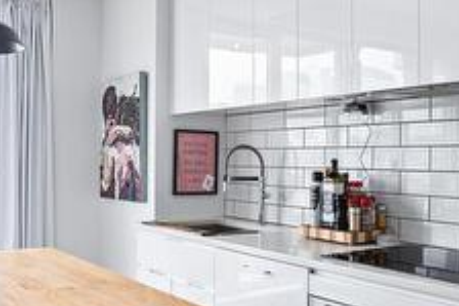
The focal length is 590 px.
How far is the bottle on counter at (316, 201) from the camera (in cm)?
281.1
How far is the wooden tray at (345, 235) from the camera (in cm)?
261.7
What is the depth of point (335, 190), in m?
2.713
